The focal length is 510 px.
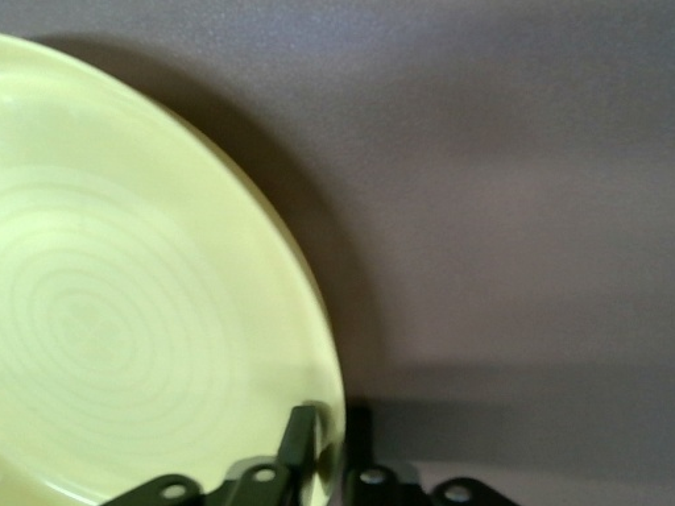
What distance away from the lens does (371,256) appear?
135mm

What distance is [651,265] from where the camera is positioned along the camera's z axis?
0.380 feet

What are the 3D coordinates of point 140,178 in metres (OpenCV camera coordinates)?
(-0.053, -0.020, 0.141)

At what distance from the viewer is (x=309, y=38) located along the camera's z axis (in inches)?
4.67

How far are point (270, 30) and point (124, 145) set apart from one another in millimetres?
50

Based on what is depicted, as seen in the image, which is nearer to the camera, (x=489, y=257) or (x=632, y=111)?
(x=632, y=111)

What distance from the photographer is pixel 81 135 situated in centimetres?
14.1

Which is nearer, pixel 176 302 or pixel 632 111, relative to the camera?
pixel 632 111

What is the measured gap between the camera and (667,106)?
0.103 metres

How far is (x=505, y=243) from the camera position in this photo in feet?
0.405

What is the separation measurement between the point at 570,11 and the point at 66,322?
170 millimetres

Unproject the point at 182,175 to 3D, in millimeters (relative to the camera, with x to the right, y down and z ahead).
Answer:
(-41, -20, 137)

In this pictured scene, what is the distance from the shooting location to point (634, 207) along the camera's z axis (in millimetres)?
112

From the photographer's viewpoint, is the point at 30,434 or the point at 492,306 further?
the point at 30,434

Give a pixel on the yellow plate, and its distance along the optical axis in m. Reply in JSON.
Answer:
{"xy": [87, 319], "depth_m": 0.169}

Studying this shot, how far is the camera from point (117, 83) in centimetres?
12.5

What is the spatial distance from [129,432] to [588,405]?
0.153 m

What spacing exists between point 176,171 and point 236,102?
0.082 ft
